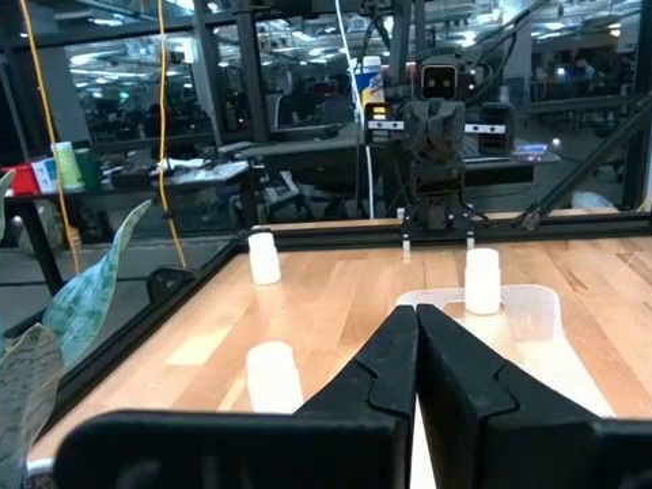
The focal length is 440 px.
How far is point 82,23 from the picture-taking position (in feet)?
10.710

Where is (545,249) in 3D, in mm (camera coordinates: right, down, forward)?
(351, 8, 675)

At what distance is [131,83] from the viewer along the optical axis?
3.327 meters

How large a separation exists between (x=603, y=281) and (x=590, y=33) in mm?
3271

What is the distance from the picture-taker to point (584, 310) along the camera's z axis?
486mm

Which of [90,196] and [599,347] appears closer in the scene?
[599,347]

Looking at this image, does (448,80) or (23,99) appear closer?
(448,80)

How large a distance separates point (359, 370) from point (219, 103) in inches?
136.86

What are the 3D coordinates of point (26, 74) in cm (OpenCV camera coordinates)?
(-209.2, -119.7, 324.4)

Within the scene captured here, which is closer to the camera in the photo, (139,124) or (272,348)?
(272,348)

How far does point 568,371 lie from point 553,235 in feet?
1.224

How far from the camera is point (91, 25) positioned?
3.265m

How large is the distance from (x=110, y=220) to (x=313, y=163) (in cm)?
276.7

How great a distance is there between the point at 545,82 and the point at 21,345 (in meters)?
3.594

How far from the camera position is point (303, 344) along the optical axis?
19.66 inches

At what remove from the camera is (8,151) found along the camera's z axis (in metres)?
3.367

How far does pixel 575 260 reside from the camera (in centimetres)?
62.0

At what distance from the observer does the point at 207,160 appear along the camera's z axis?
2.352 meters

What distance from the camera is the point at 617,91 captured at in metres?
3.043

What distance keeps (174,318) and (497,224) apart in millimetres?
521

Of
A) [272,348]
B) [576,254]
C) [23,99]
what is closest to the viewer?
[272,348]

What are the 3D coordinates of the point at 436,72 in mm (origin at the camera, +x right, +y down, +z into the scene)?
(151, -233, 587)

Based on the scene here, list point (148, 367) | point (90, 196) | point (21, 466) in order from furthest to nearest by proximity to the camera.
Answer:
point (90, 196) > point (148, 367) > point (21, 466)
